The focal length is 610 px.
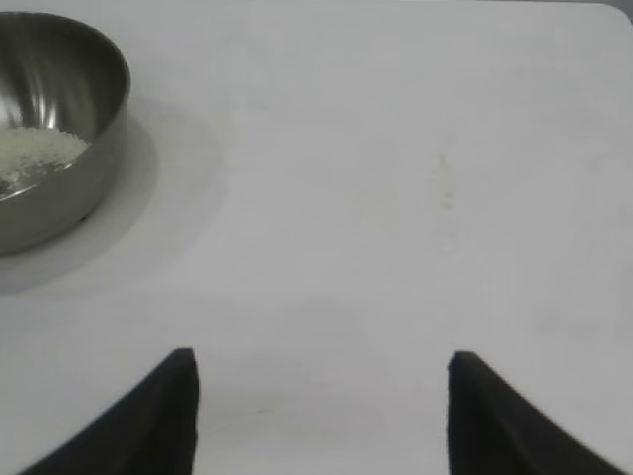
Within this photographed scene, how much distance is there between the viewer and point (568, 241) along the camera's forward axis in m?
0.439

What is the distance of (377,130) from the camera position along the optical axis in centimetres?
52.6

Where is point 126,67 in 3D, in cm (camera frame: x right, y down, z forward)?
(-13.8, -12.4, 45.1)

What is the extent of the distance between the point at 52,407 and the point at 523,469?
34.7 cm

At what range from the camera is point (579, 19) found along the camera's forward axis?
630 mm

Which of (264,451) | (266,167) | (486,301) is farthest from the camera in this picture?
(266,167)

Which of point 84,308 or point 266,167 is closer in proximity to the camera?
point 84,308

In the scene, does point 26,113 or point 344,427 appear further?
point 26,113

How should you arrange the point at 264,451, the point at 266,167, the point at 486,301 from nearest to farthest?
1. the point at 264,451
2. the point at 486,301
3. the point at 266,167

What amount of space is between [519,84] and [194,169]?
0.303 m

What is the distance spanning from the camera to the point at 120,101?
1.490ft

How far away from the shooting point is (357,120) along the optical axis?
1.756ft

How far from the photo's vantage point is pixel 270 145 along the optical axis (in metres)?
0.516

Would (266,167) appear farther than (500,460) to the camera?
Yes

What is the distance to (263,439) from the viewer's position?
1.156 ft

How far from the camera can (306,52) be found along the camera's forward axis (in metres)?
0.606

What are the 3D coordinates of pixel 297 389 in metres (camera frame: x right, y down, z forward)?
(-0.011, 0.091, 0.371)

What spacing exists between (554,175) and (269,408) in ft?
0.944

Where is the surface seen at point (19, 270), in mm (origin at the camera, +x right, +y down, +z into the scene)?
(-207, 23, 437)

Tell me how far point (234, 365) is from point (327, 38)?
1.222ft

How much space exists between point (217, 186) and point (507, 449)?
1.365ft

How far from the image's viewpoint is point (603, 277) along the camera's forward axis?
41.8cm

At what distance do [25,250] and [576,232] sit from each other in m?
0.397
